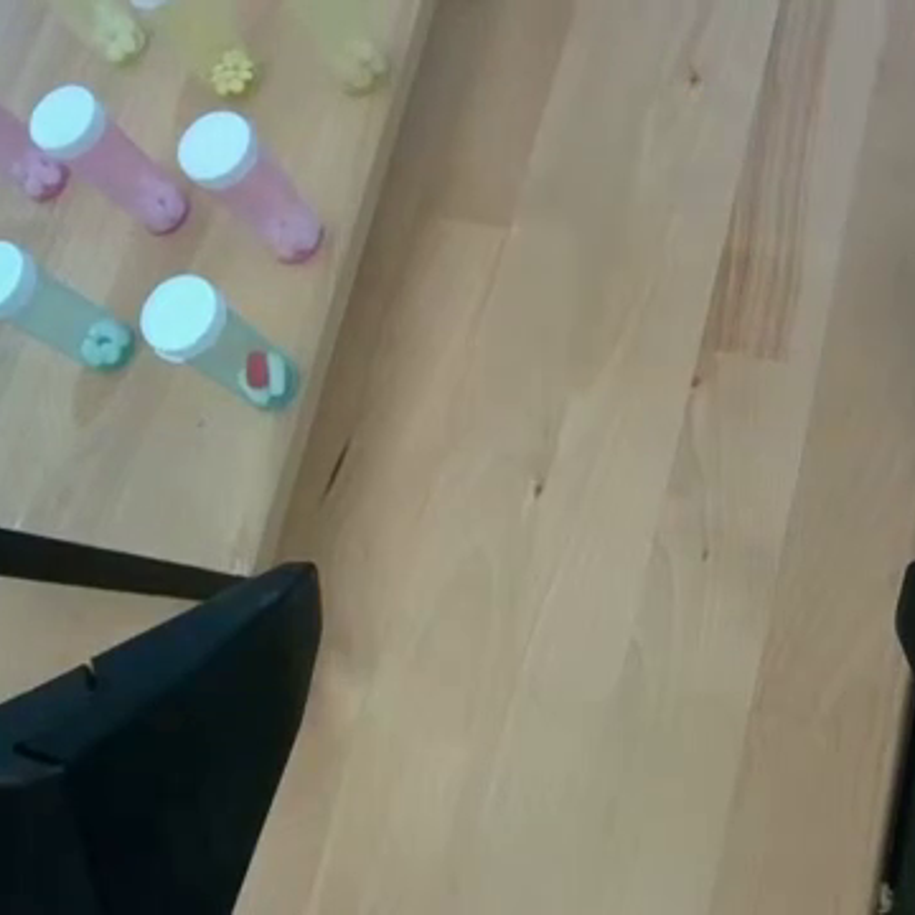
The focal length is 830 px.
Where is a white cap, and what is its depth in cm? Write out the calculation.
Position in the image: (184, 308)
Endpoints: (152, 348), (211, 288)
Apparent size = sqrt((211 - 152)**2 + (348 - 288)**2) = 84 px
Physical size ~ 2.6 cm
Depth = focal length * physical size / apparent size = 830 * 2.6 / 84 = 25.7 cm
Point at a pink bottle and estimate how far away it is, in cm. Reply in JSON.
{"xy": [72, 130], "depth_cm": 29.0}
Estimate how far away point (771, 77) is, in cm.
36.4
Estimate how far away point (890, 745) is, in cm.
28.5
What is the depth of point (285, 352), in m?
0.32
